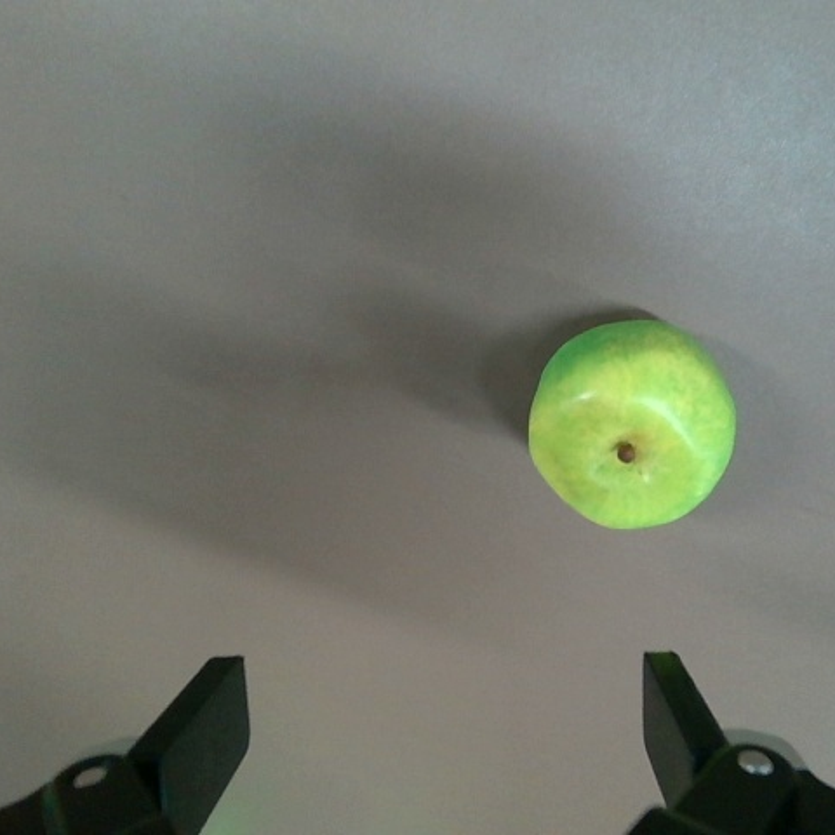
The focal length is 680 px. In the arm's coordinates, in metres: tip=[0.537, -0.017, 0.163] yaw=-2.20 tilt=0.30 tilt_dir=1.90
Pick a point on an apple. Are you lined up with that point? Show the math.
Apple: at (634, 413)
Where the gripper would land: (524, 425)
Offset right in the image ≈ 0.046 m
Offset up in the image ≈ 0.034 m
Image right, in the arm's axes = (cos(yaw), sin(yaw)) = (cos(-2.20), sin(-2.20)) = (-0.589, -0.808)
Image up, in the arm's axes = (-sin(yaw), cos(yaw)) = (0.808, -0.589)
Move = offset right · image right + offset up · image up = 0.046 · (-0.589, -0.808) + 0.034 · (0.808, -0.589) = (0.000, -0.057) m
Goal = tip + move = (0.537, -0.017) + (0.000, -0.057) = (0.537, -0.074) m
Length of the move = √(0.000² + (-0.057)²) = 0.057 m
Lined up (within 0.02 m)? 0.057 ≥ 0.02, so no
